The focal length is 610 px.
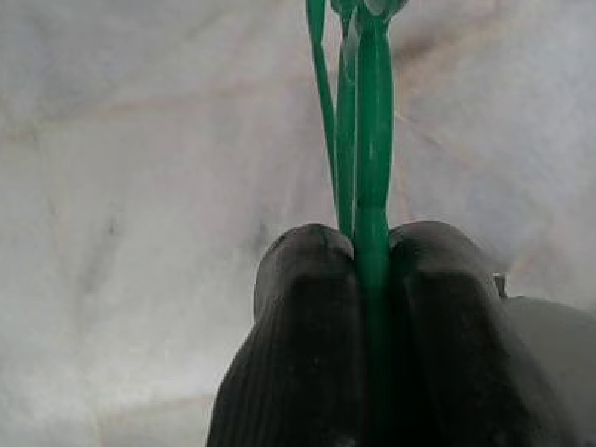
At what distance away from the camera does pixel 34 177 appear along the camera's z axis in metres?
0.637

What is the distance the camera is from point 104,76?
2.073 feet

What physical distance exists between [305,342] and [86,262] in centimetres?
61.6

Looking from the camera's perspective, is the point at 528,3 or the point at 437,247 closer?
the point at 437,247

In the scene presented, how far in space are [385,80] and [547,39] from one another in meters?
0.607

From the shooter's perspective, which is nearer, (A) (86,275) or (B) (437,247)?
(B) (437,247)

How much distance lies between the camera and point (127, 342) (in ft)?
2.110

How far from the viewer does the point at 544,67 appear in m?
0.617

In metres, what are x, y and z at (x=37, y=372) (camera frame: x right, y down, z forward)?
(-0.274, 0.157, 0.650)

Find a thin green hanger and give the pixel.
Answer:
(357, 79)

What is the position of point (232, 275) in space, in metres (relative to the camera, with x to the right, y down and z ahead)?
(-0.067, 0.055, 0.632)

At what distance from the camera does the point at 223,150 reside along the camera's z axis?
62.8 centimetres

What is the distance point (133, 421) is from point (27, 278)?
0.186 m

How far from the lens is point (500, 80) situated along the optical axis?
2.026ft

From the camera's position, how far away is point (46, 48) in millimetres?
634

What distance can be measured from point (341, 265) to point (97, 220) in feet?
1.965

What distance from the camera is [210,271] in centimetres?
63.3
